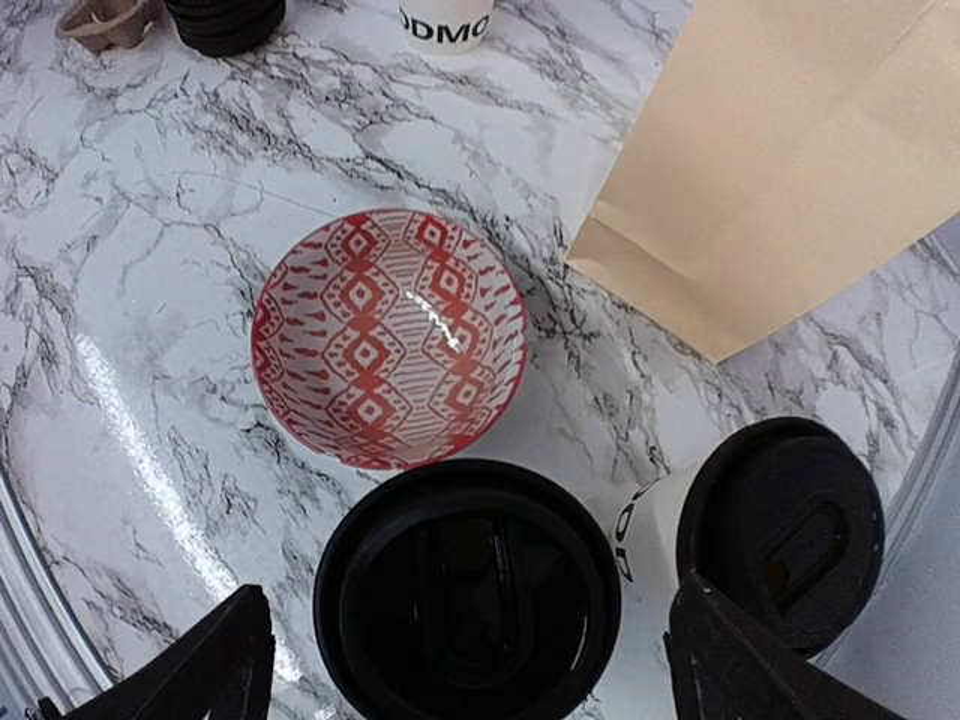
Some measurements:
1. The cup stays where it is. Does the black lid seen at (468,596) need to move up or down in the image to get there?
Up
2. Quick one: left or right to back the gripper off from the pink plate seen at (392,318)?
Right
3. The gripper should back off from the cup; which way should it move sideways?
Right
4. If the gripper picked up the pink plate seen at (392,318), would it bring it closer to the camera or farther from the camera to place it at the black lid?
Closer
5. Which way, up or down in the image, would the cup have to slide to end up at the pink plate seen at (392,318)?
Down
